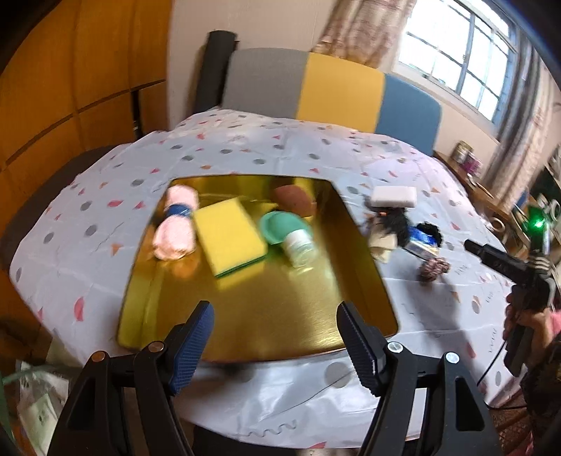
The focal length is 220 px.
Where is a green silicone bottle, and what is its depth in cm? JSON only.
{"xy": [285, 232], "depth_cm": 27.7}
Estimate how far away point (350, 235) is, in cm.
29.7
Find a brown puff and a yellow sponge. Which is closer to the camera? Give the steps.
Brown puff: at (292, 199), depth ~ 32.5 cm
Yellow sponge: at (228, 238), depth ~ 26.3 cm
Depths: 26.3 < 32.5
Closer to the camera: yellow sponge
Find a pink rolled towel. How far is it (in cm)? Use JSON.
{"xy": [175, 227], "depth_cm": 25.8}
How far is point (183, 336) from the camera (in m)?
0.08
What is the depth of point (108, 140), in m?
0.72
